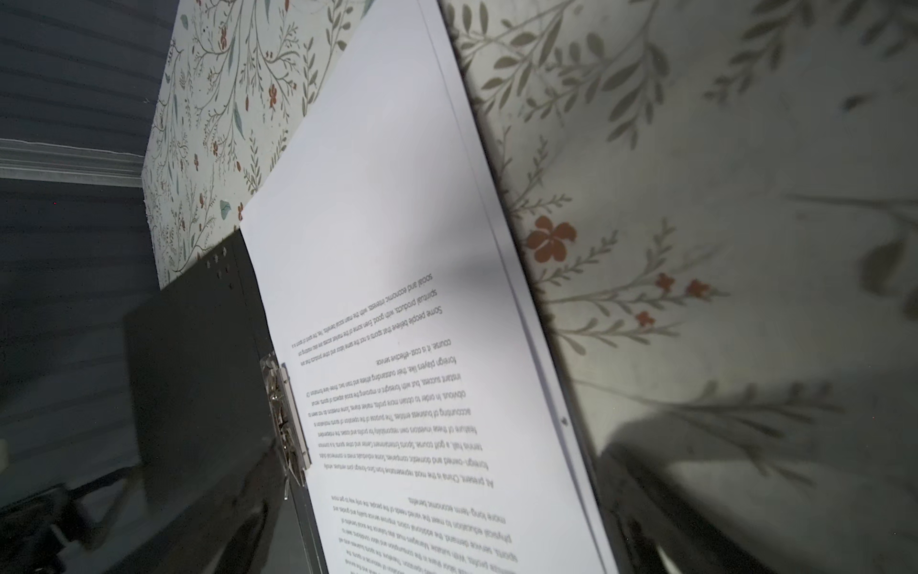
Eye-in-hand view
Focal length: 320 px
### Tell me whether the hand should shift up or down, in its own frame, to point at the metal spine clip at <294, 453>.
down

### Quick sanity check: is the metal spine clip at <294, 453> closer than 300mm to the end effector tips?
yes

